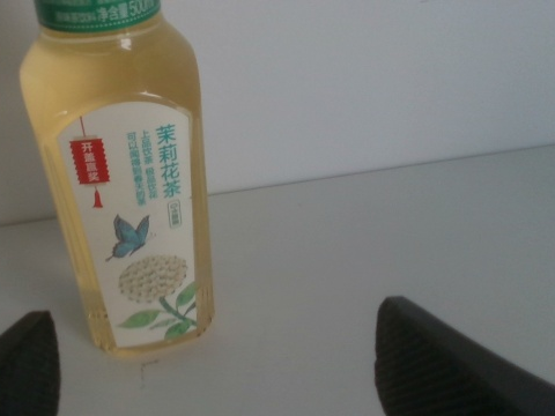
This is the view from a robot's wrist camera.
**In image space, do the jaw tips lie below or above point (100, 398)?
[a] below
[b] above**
[b] above

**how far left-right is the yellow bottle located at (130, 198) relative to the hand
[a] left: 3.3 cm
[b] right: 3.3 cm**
[a] left: 3.3 cm

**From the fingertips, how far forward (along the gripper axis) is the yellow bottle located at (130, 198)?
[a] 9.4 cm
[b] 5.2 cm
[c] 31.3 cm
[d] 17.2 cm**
[a] 9.4 cm

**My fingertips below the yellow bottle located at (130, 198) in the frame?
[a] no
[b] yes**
[b] yes

